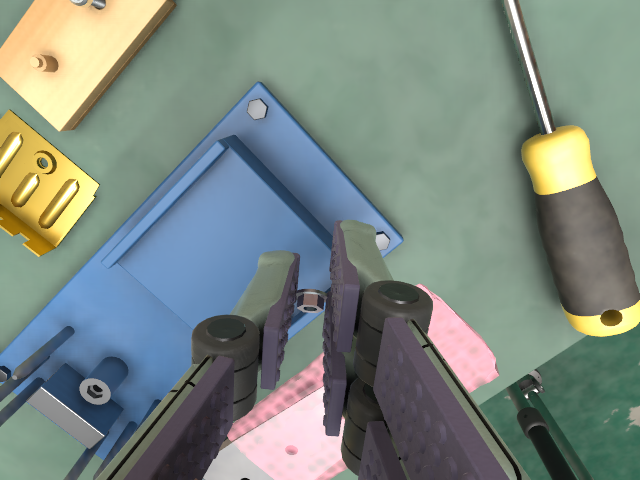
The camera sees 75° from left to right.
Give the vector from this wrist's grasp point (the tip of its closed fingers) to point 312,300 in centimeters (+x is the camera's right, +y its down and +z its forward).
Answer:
(0.0, 0.1, 1.2)

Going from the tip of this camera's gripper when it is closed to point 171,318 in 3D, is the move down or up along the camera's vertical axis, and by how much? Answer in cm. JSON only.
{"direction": "down", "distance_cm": 2.4}

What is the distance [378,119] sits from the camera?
0.654ft

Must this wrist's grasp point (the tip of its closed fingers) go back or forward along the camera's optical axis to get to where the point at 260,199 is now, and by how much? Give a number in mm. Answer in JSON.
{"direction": "forward", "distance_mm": 55}

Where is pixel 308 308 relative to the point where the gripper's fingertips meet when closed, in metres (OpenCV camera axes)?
(-0.001, 0.005, 0.017)

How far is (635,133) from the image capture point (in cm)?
19.6

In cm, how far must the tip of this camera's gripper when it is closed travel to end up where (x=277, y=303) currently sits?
2.3

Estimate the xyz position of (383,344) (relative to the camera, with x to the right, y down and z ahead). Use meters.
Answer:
(0.012, 0.020, 0.082)

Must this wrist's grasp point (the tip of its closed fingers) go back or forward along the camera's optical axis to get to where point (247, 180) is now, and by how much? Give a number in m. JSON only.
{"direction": "forward", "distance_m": 0.052}

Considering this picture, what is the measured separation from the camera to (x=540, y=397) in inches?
47.59

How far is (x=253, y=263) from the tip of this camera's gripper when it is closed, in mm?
71

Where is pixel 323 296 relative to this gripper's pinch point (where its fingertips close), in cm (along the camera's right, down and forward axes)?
(0.4, 0.0, 1.4)

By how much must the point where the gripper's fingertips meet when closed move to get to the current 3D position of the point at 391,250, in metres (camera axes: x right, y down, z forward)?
(0.039, -0.014, 0.083)

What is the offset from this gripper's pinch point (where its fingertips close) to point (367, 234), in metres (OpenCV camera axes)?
(0.017, -0.021, -0.003)

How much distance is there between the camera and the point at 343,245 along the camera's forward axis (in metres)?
0.116

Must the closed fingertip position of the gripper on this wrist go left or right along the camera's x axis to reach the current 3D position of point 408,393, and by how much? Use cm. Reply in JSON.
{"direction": "right", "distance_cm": 1.7}

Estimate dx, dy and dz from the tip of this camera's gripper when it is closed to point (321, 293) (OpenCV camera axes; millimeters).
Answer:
(3, -1, 12)
